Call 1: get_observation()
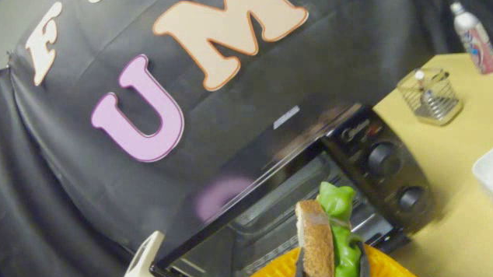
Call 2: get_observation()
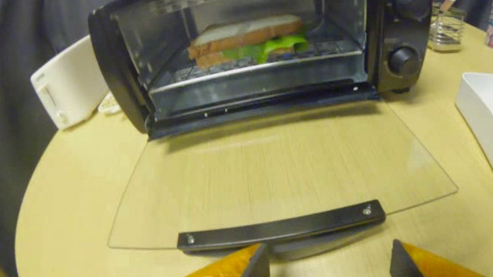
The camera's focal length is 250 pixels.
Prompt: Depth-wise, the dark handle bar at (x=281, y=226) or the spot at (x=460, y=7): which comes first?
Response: the dark handle bar at (x=281, y=226)

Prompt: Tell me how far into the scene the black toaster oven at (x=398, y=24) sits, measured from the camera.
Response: 194 mm

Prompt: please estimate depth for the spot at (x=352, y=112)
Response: 272 mm

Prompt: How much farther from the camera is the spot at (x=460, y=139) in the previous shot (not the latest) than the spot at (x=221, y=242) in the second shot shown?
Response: 133 mm

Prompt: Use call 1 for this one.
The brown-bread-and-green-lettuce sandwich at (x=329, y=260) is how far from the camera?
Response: 101 mm

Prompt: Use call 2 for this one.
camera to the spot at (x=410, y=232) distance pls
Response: 153 mm

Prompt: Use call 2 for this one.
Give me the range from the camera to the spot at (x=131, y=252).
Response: 218 mm

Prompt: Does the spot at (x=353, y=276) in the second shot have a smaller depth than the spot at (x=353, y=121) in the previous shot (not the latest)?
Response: yes

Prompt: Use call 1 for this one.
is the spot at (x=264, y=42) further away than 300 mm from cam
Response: yes

